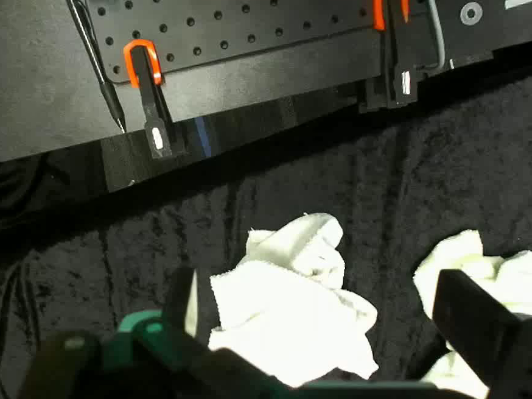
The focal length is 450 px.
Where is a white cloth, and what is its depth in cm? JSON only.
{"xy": [296, 321], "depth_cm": 47.6}
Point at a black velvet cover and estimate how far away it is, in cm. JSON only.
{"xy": [421, 172], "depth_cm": 46.8}
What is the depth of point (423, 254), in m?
0.492
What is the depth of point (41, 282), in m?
0.523
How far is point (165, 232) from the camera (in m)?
0.499
